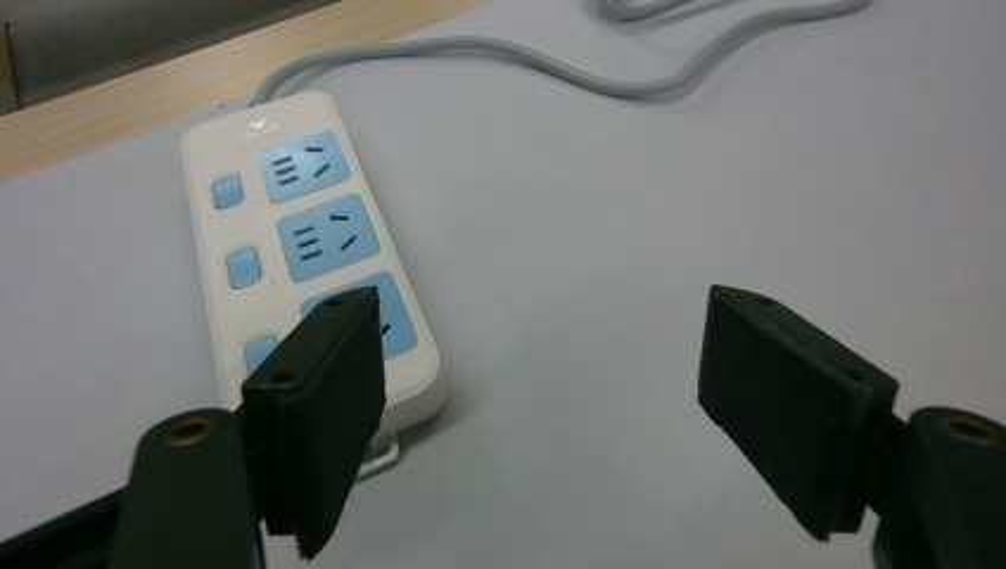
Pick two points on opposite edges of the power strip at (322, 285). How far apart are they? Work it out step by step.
True size ~ 6.9 cm
Edges: (210, 321), (398, 262)
Size in the image = sqrt((398 - 210)**2 + (321 - 262)**2) = 197 px
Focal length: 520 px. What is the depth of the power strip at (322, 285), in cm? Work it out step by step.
Depth = focal length * true size / size in the image = 520 * 6.9 / 197 = 18.2 cm
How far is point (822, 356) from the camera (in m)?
0.074
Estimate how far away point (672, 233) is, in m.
0.232
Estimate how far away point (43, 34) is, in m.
1.575
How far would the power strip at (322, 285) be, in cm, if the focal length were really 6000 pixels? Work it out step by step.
Depth = focal length * true size / size in the image = 6000 * 6.9 / 197 = 210.2 cm
